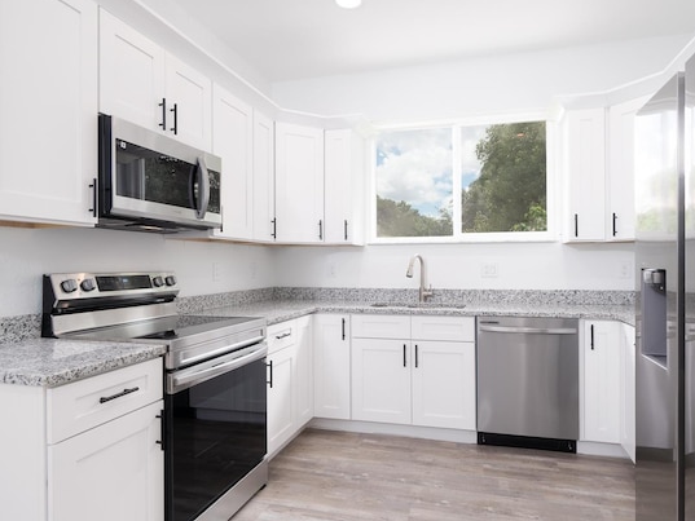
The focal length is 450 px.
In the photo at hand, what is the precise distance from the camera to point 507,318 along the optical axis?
9.46ft

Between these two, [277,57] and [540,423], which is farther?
[277,57]

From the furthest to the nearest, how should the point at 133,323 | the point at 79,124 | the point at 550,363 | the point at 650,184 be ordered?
the point at 550,363 > the point at 133,323 > the point at 79,124 > the point at 650,184

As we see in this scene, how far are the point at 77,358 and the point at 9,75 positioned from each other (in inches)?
37.6

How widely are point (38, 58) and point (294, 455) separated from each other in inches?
96.0

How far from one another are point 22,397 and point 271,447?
5.11ft

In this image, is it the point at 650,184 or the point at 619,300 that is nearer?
the point at 650,184

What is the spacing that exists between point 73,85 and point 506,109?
290 centimetres

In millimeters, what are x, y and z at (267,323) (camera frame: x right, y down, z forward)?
(-447, 357, 2566)

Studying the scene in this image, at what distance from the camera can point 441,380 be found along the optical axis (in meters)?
3.05

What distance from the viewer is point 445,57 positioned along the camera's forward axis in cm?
349

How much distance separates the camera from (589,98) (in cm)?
295

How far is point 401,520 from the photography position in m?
2.13

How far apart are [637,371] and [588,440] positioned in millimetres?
1517

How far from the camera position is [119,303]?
2316 millimetres

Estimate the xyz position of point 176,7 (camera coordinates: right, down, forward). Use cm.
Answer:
(-106, -158, 287)

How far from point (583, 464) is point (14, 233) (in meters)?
3.19

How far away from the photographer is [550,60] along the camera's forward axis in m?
3.35

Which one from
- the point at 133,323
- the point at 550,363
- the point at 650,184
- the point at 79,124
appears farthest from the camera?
the point at 550,363

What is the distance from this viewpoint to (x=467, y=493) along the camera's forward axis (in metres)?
2.37

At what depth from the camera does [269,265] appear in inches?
156

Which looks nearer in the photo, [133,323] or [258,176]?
[133,323]

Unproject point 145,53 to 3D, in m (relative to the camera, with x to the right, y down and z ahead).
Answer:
(-0.92, -0.95, 2.13)
